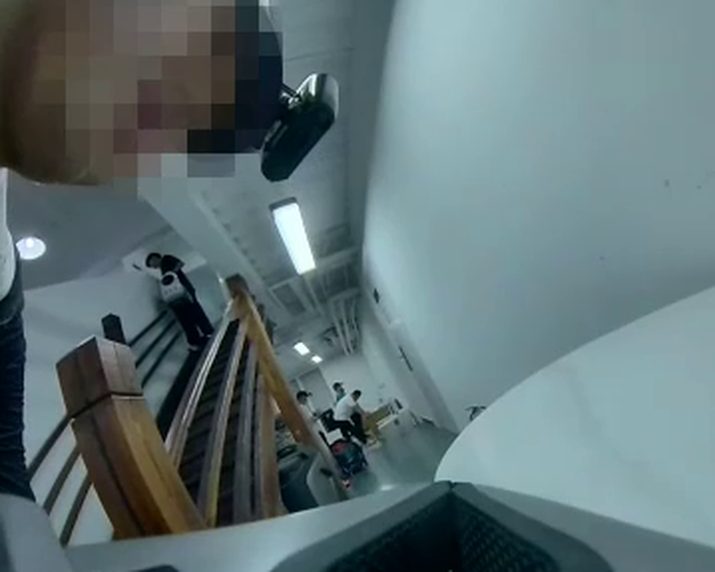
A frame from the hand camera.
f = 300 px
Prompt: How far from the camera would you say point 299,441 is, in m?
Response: 2.448

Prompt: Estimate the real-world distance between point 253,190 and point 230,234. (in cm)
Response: 54.2

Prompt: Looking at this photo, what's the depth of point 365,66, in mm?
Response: 1551

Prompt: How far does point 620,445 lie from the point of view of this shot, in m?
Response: 0.151

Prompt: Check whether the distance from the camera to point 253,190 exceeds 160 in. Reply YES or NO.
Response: NO.

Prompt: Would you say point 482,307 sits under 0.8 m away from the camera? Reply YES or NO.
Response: NO.

